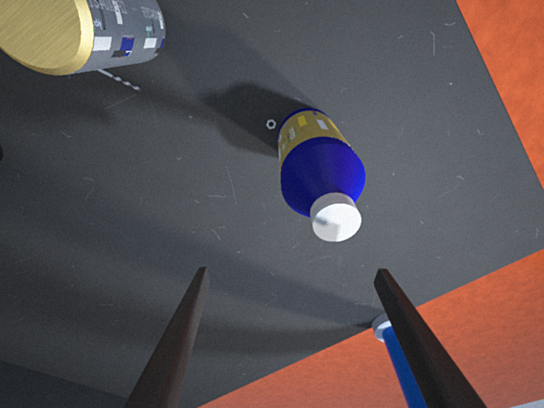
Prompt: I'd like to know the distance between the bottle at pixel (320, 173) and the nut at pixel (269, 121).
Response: 5.4 inches

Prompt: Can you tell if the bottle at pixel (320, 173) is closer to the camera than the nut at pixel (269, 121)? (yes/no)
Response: Yes

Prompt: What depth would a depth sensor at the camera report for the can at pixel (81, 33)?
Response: 5.5 inches

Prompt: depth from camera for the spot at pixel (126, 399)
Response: 28.5 inches

